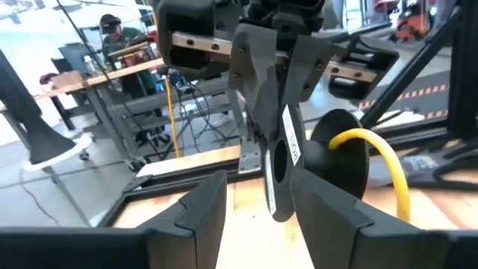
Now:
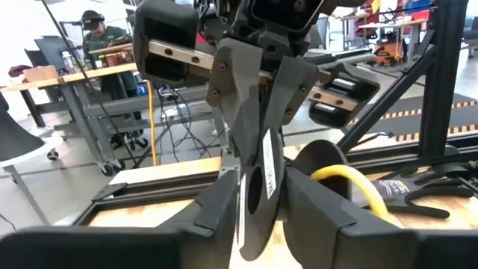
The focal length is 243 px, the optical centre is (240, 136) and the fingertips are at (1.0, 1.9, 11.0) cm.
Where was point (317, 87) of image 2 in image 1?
[334, 62]
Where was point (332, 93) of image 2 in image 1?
[350, 66]
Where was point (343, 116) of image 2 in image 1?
[363, 88]
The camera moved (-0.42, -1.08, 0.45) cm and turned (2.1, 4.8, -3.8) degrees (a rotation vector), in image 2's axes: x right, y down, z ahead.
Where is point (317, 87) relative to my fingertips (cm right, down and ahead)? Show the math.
Match in image 1: (334, 62)
Lens distortion: small
Corrected for the turn = (334, 62) rotated by (-2.1, -4.8, 3.8) degrees = (315, 79)
Parallax in y = 79 - 87 = -8 px, too small to triangulate
Depth: about 20.0 cm
Right of the camera = (x - centre x) * depth / focal length = (317 - 240) * 20.0 / 243 = 6.3 cm
Down from the camera = (y - centre y) * depth / focal length = (87 - 136) * 20.0 / 243 = -4.0 cm
From the fingertips = (right, down, depth) - fingertips = (6.3, -4.0, 20.0) - (1.0, 1.9, 11.0) = (5.3, -5.9, 9.0) cm
Between the fingers? no
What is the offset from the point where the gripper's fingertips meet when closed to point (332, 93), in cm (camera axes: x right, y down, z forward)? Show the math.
Match in image 1: (350, 66)
Lens distortion: small
Corrected for the turn = (350, 66) rotated by (-2.1, -4.8, 3.8) degrees = (329, 84)
Parallax in y = 84 - 93 = -9 px, too small to triangulate
Depth: about 20.0 cm
Right of the camera = (x - centre x) * depth / focal length = (332 - 240) * 20.0 / 243 = 7.6 cm
Down from the camera = (y - centre y) * depth / focal length = (93 - 136) * 20.0 / 243 = -3.5 cm
From the fingertips = (right, down, depth) - fingertips = (7.6, -3.5, 20.0) - (1.0, 1.9, 11.0) = (6.6, -5.4, 9.0) cm
Between the fingers? no
